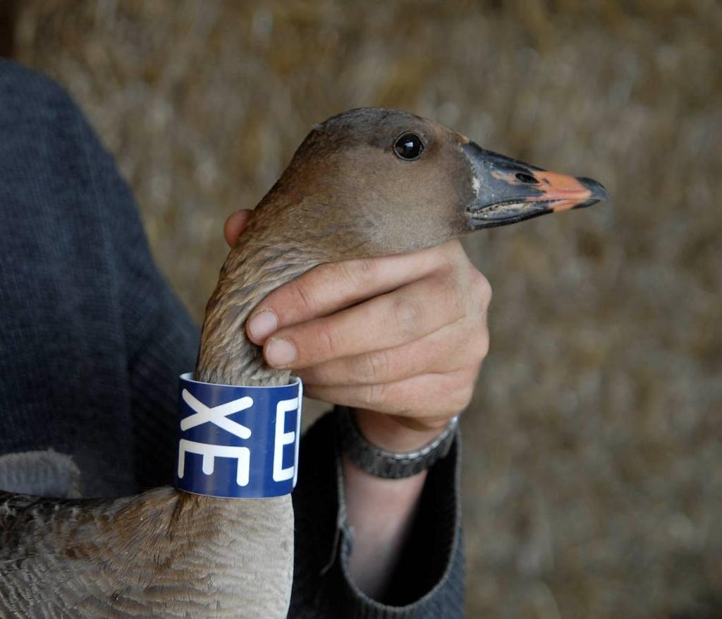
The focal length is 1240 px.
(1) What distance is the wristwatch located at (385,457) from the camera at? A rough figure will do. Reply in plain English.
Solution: Measured from the camera, the wristwatch located at (385,457) is 62 centimetres away.
